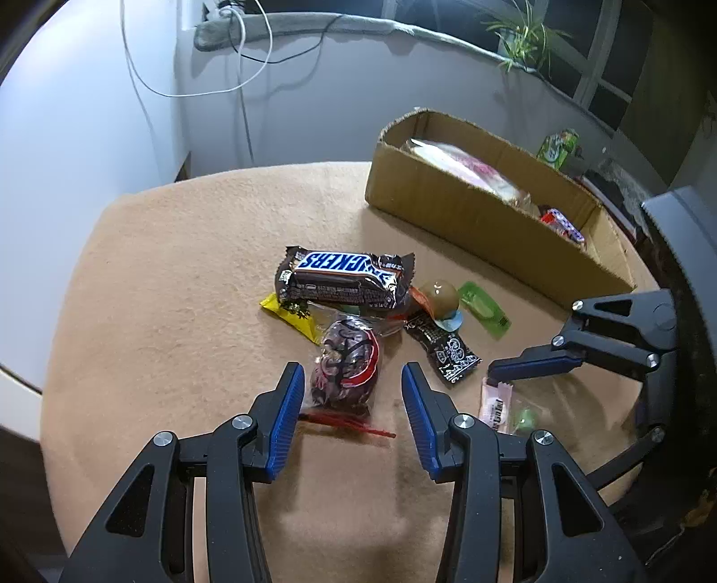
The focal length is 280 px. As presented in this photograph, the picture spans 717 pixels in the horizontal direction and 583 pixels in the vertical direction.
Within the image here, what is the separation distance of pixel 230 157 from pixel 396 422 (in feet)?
2.285

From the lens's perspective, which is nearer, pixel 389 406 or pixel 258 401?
pixel 258 401

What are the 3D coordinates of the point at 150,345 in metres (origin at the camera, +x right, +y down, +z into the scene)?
(-0.125, 0.029, 0.133)

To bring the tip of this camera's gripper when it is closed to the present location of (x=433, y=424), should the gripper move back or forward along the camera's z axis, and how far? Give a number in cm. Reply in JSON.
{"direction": "back", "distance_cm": 5.4}

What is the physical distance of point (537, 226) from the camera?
0.509ft

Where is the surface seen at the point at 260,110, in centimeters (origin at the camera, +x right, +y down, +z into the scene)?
(-21.7, -43.3, 50.4)

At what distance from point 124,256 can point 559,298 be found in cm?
37.2

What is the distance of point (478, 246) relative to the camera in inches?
7.96

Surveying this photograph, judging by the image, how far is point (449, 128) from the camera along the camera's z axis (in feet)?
0.900

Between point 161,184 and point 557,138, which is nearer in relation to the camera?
point 161,184

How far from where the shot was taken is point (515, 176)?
0.903 ft

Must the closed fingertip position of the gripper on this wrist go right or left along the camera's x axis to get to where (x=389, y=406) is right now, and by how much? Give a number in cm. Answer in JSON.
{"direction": "right", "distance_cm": 1.9}

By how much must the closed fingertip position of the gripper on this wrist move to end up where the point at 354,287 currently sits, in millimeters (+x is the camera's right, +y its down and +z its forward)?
(1, -40, 11)

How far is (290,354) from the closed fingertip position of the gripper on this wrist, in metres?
0.039

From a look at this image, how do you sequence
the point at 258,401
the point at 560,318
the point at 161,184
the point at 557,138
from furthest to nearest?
1. the point at 557,138
2. the point at 161,184
3. the point at 560,318
4. the point at 258,401

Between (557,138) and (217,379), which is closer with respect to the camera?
(217,379)

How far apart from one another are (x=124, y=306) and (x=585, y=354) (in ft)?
0.946

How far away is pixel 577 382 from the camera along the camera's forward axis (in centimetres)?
15.6

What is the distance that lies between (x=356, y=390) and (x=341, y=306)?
0.165 ft

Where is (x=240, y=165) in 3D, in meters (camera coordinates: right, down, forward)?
(-0.291, -0.339, 0.607)

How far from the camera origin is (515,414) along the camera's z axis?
0.455 feet

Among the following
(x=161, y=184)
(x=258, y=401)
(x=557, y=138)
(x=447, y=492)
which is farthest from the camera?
(x=557, y=138)

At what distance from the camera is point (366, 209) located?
0.228m

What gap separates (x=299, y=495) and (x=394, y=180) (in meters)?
0.212

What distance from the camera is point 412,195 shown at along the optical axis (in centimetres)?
19.7

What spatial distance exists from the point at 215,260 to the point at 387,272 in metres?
0.120

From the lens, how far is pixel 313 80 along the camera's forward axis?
472 mm
